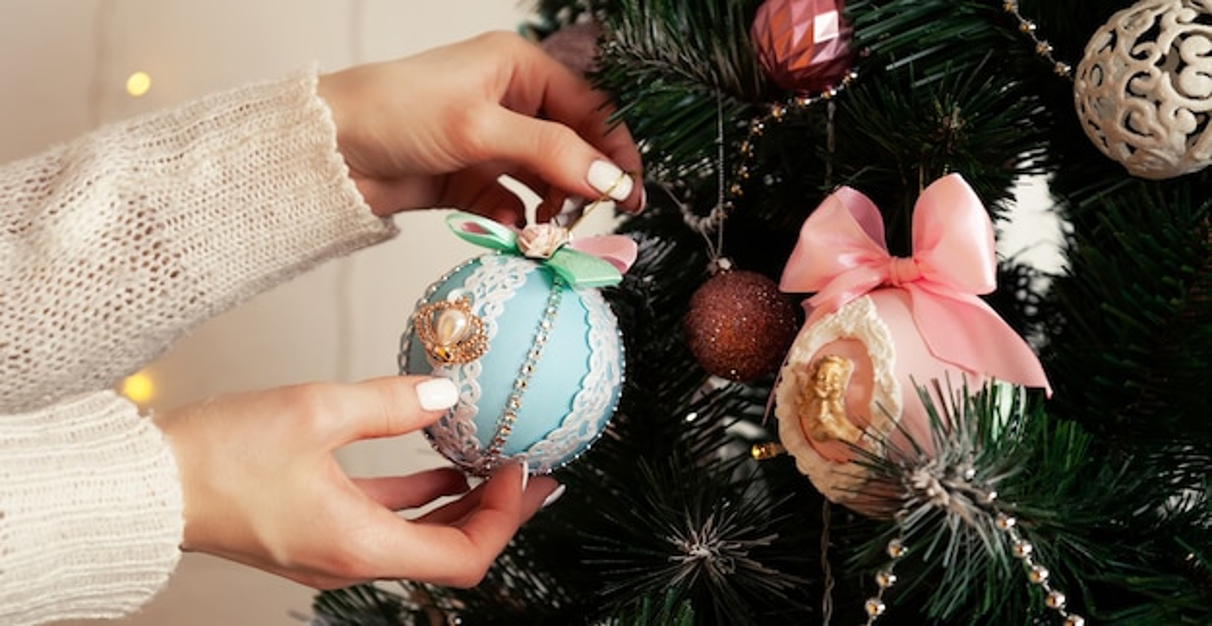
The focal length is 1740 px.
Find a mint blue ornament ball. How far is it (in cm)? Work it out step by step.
Location: (515, 363)
Opposite edges: (446, 276), (583, 452)
Size in pixels = √((583 - 446)² + (452 - 276)²) = 223 px
True size ≈ 9.4 cm
Depth = focal length · true size / size in pixels = 1740 · 9.4 / 223 = 73.3 cm
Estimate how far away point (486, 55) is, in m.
0.831
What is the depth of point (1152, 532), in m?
0.689
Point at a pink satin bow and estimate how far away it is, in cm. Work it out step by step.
Location: (924, 276)
Opposite edges: (810, 216), (1050, 388)
Size in pixels = √((1050 - 810)² + (388 - 216)²) = 295 px
True size ≈ 11.4 cm
Depth = focal length · true size / size in pixels = 1740 · 11.4 / 295 = 67.2 cm
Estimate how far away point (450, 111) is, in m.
0.821
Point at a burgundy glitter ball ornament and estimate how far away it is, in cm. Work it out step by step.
Location: (740, 324)
Opposite edges: (688, 313), (794, 338)
Size in pixels = √((794 - 688)² + (338 - 313)²) = 109 px
True size ≈ 4.7 cm
Depth = focal length · true size / size in pixels = 1740 · 4.7 / 109 = 75.0 cm
